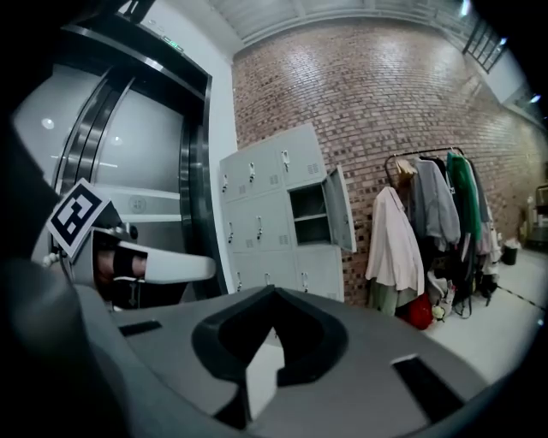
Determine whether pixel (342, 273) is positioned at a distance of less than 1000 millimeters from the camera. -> Yes.
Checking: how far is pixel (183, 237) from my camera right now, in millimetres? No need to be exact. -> 943
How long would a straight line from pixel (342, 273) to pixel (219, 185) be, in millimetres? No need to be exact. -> 1226
